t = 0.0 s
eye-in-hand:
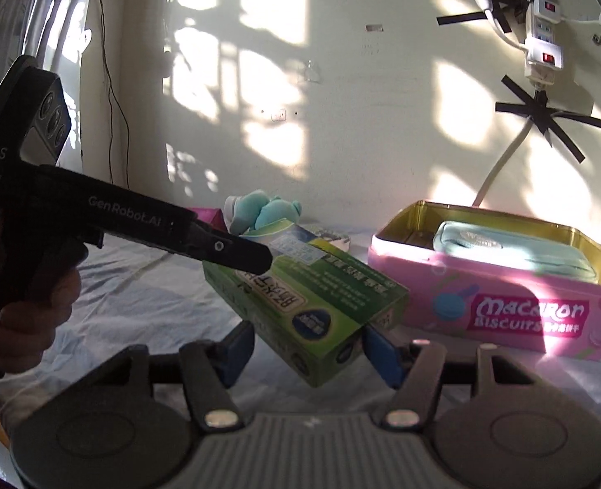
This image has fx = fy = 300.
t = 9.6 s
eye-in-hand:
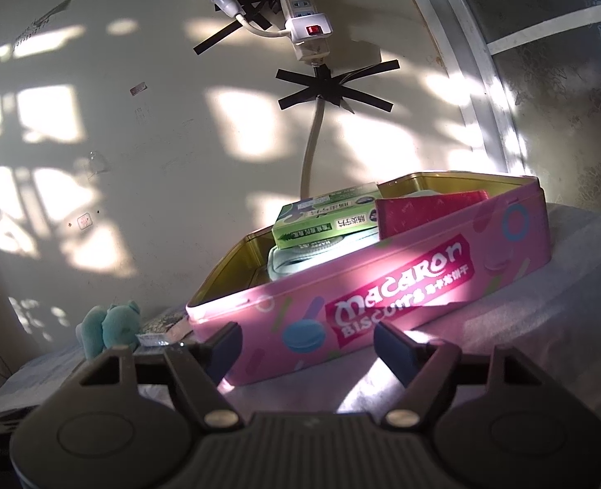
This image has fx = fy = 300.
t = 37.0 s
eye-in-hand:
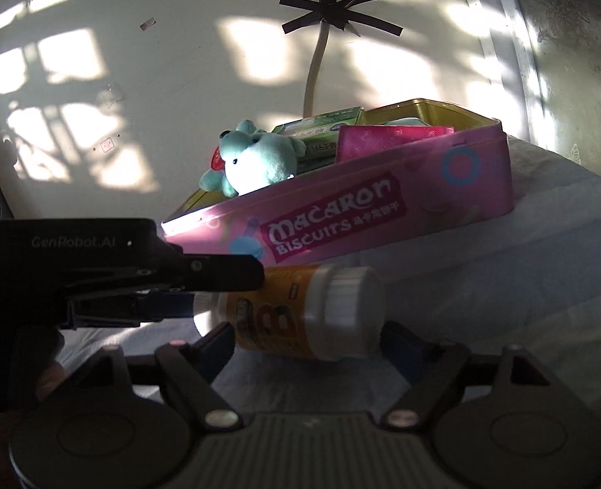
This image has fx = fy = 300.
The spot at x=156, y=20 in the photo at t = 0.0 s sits 64.1 centimeters from the camera.
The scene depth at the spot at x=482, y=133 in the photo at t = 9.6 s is 49.4 centimeters.
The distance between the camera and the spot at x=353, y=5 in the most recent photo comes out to 40.4 centimeters.
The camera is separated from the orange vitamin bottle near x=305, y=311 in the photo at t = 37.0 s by 12.3 centimeters.
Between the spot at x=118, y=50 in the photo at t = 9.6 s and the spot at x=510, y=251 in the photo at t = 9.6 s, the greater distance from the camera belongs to the spot at x=118, y=50 in the photo at t = 9.6 s.
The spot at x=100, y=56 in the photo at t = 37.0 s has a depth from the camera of 44.3 centimeters.
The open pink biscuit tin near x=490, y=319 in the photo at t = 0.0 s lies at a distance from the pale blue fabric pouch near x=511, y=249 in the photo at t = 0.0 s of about 14.1 centimeters.
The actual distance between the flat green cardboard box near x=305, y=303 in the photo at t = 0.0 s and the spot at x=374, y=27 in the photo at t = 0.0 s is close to 56.0 centimeters.
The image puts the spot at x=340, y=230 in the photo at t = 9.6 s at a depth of 33.1 centimeters.
